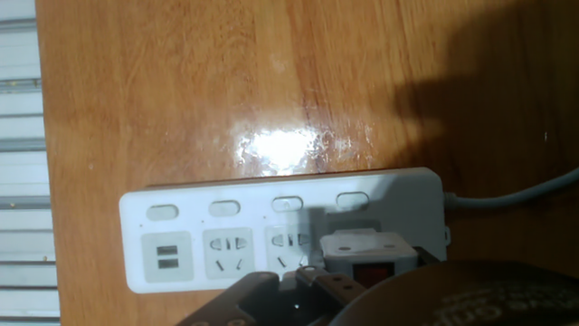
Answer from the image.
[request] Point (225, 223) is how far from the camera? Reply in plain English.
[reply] The camera is separated from point (225, 223) by 10.6 inches.
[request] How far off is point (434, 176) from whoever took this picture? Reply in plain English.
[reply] The distance between the lens and point (434, 176) is 10.2 inches.
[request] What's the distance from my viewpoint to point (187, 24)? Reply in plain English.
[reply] The camera's distance to point (187, 24) comes out to 11.8 inches.
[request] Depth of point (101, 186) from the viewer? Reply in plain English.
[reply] Point (101, 186) appears at a camera distance of 12.3 inches.
